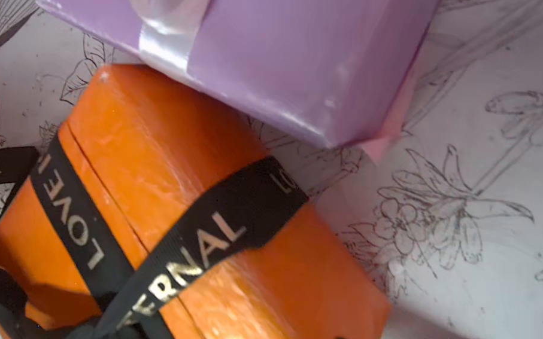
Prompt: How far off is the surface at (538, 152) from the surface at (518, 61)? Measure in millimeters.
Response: 33 millimeters

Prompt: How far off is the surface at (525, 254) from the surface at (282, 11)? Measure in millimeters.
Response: 133 millimeters

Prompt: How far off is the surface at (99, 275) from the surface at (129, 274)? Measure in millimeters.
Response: 16 millimeters

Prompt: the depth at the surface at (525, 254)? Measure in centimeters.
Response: 17.4 centimeters

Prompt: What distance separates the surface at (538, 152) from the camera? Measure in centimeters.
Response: 16.7 centimeters

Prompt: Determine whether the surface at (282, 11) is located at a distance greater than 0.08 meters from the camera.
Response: yes

